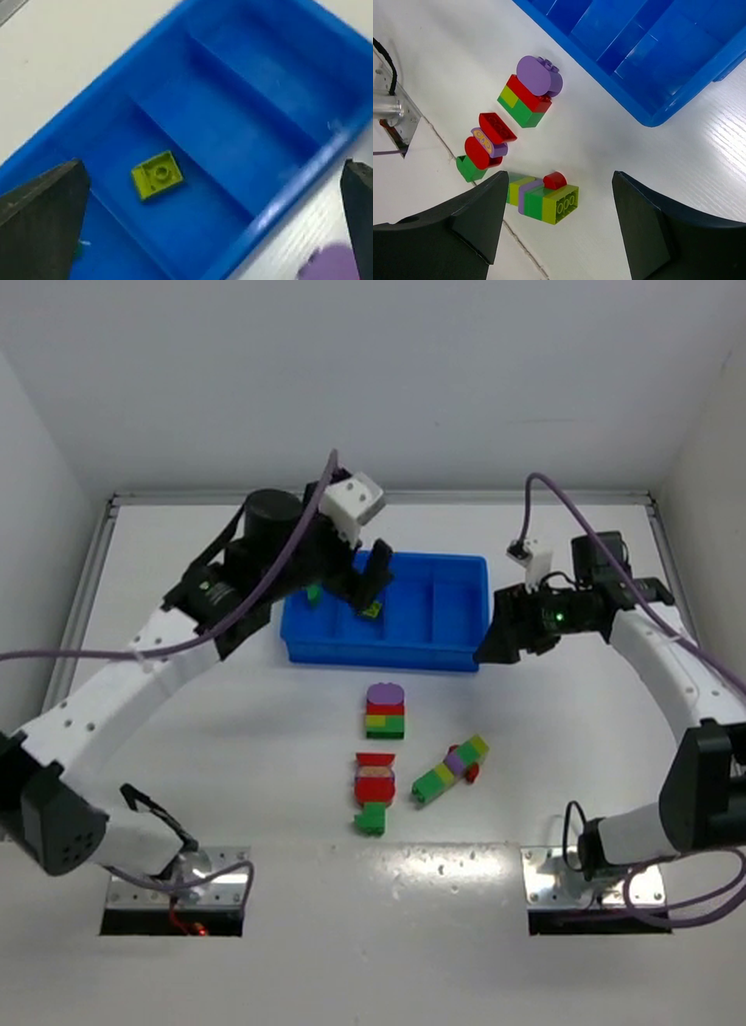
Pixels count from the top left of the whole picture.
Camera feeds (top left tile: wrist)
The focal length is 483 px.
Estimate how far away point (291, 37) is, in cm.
49.7
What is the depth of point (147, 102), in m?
0.498
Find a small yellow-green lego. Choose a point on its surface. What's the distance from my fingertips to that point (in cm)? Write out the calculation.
Where the fingertips would meet: pixel (212, 172), depth ≈ 14.9 cm
Small yellow-green lego: pixel (157, 175), depth ≈ 45.7 cm
Ahead = object depth − fingertip depth = 45.7 − 14.9 = 30.8 cm
Right of the fingertips ≈ -6.6 cm
Down from the fingertips ≈ 4.1 cm
Total distance = √(ahead² + right² + down²) = √(30.8² + (-6.6)² + 4.1²) = 31.8 cm
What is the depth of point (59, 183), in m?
0.128
